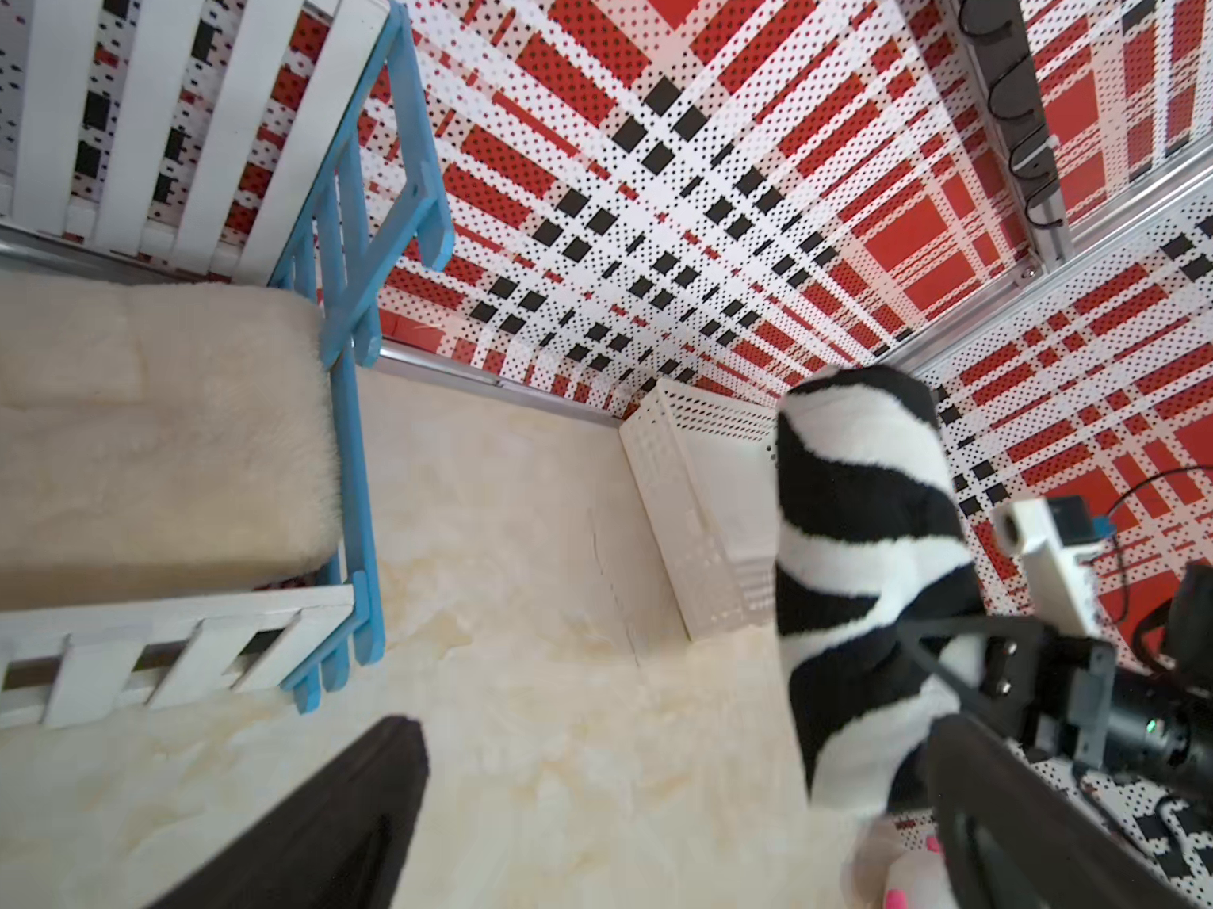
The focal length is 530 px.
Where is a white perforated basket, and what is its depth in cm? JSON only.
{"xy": [716, 578], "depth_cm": 49.8}
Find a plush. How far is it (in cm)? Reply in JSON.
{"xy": [118, 445], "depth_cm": 21.1}
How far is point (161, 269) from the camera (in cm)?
34.6
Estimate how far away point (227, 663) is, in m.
0.23
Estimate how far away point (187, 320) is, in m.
0.26
